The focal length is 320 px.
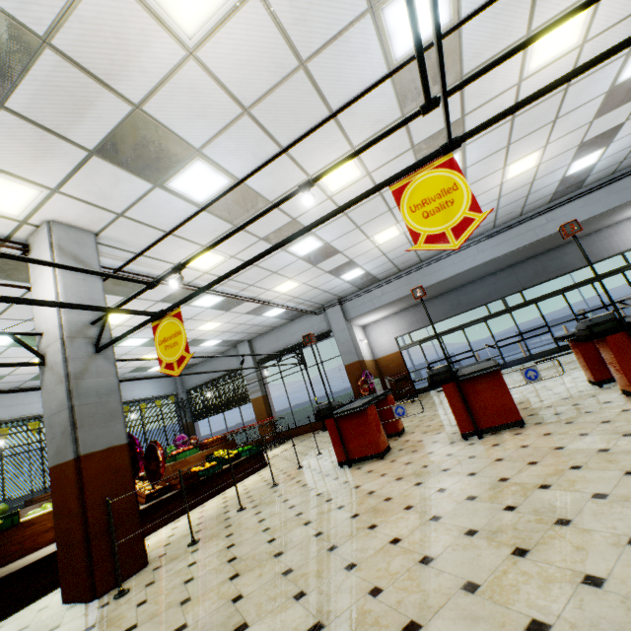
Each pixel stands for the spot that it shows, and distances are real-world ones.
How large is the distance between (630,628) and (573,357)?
37.0ft

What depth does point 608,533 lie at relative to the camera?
1.96 metres

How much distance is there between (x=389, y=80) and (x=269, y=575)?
19.3 ft

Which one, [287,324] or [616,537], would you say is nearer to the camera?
[616,537]

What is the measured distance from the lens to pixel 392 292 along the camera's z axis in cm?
1282

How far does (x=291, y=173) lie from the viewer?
5.39 meters

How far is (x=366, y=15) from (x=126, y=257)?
551 cm

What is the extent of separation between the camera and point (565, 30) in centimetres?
441

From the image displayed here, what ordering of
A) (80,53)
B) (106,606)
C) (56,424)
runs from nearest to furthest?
(80,53) < (106,606) < (56,424)

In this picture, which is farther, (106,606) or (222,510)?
(222,510)

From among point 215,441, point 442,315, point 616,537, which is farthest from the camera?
point 442,315

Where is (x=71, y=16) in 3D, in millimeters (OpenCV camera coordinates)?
(-2103, -2579, 2719)

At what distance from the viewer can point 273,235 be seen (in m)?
7.11

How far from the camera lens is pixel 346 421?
581cm

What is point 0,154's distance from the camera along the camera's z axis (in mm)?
3613

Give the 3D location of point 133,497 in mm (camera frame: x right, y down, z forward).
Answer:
(-2439, 2439, 4230)

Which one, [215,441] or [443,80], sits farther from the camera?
[215,441]

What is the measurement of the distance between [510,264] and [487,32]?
436 inches

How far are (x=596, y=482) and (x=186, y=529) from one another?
18.0 feet

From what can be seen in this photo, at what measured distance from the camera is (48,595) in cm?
421

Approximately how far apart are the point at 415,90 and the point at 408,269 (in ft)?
27.8

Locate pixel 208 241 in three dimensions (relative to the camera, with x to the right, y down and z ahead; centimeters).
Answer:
(-221, -154, 653)

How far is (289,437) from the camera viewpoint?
47.1 ft
